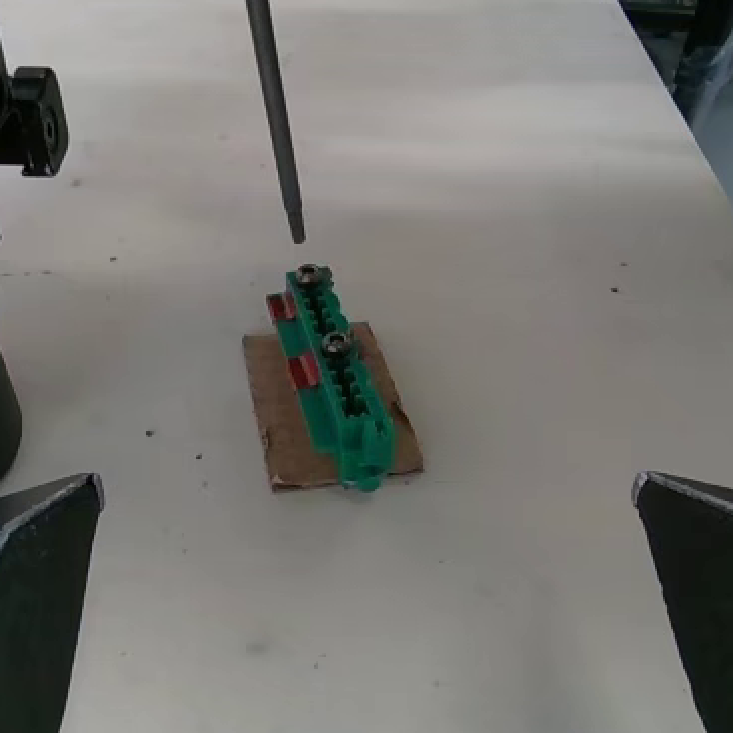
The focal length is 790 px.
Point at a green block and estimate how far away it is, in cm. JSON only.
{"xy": [347, 421], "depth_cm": 13.1}
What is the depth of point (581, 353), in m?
0.17
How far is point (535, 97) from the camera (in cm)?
24.5
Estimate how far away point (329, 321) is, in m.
0.15
